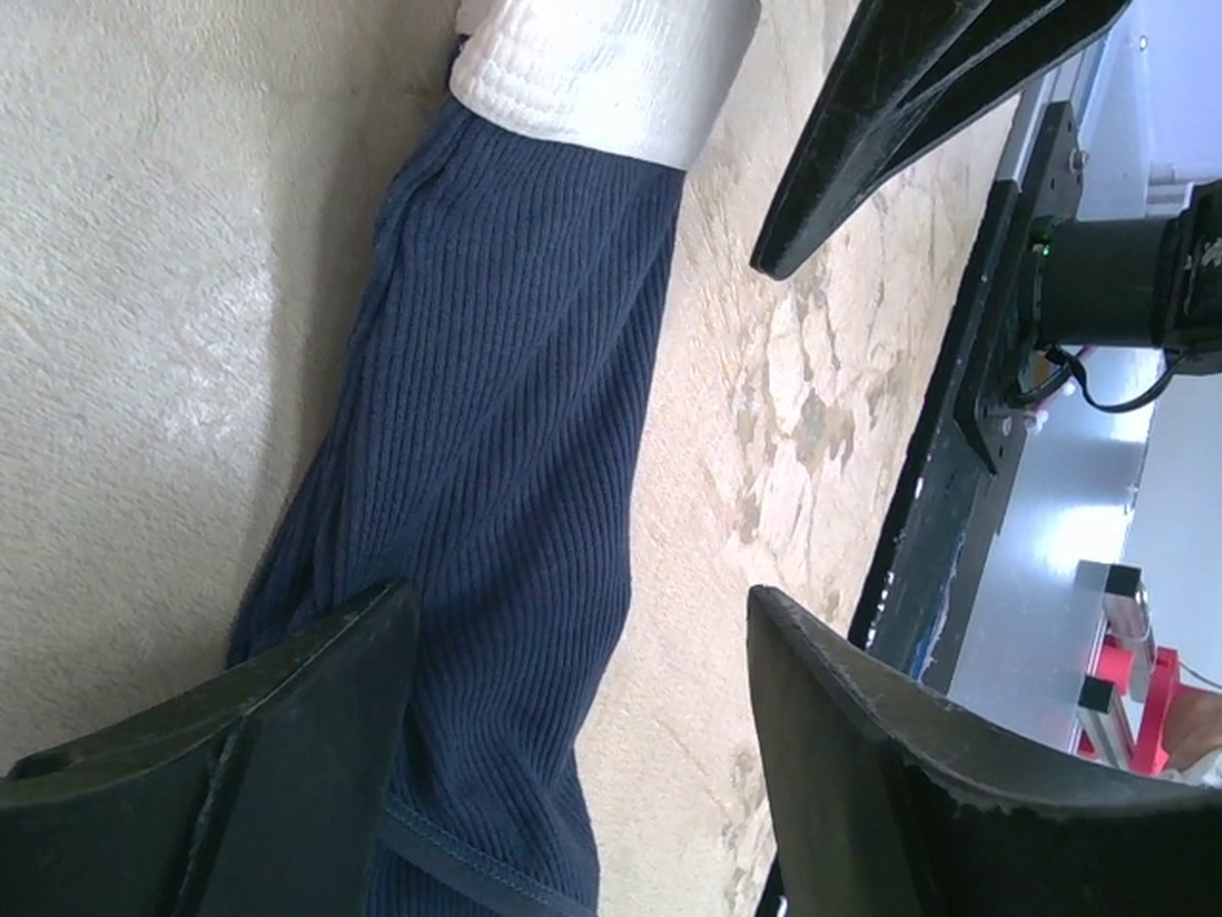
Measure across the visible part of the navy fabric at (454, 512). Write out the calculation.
True size ≈ 6.6 cm
Edges: (296, 493), (628, 533)
Size in pixels = √((628 − 296)² + (533 − 493)²) = 334 px
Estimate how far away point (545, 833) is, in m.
0.162
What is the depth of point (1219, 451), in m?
2.248
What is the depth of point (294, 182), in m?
0.132
